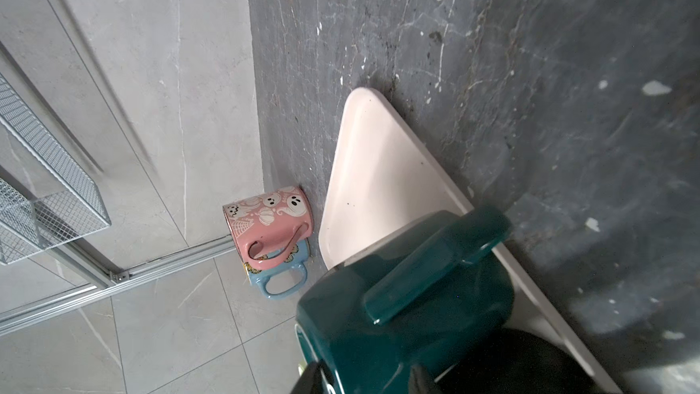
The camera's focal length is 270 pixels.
Query: After a horizontal mirror of the image, is the pink mug @ (269,219) found to the left or right of the teal mug @ (413,301)?
Result: right
Query: In a y-up frame laid over the photo, is the y component of the offset vector from the teal mug @ (413,301) toward the pink mug @ (269,219) negative or positive?
Result: positive
Query: From the camera's view, does putting your hand on the right side of the pink mug @ (269,219) and pushing move the pink mug @ (269,219) toward the teal mug @ (413,301)?
Result: no
